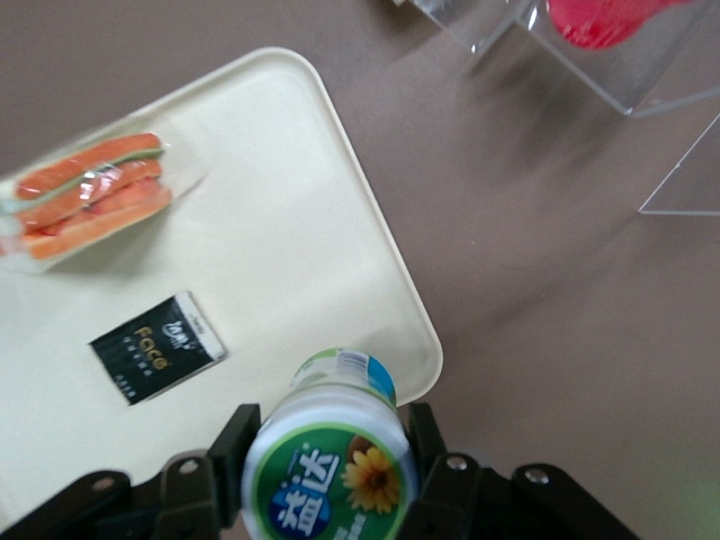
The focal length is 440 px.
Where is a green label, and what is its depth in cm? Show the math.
Pixel: (329, 483)
Edge pixels: (254, 482), (405, 482)
Apparent span = 405 - 254 = 151 px
Real span ≈ 4.5 cm
Depth = focal length * real span / apparent span = 440 * 4.5 / 151 = 13.1 cm
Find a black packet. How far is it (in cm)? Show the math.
Pixel: (163, 345)
Edge pixels: (110, 376), (207, 321)
Apparent span = sqrt((207 - 110)^2 + (376 - 321)^2) = 112 px
Real span ≈ 7.4 cm
Depth = focal length * real span / apparent span = 440 * 7.4 / 112 = 29.1 cm
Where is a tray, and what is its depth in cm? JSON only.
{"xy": [284, 252], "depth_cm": 31.3}
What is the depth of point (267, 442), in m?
0.129
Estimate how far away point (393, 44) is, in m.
0.293
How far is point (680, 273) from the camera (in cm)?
31.5
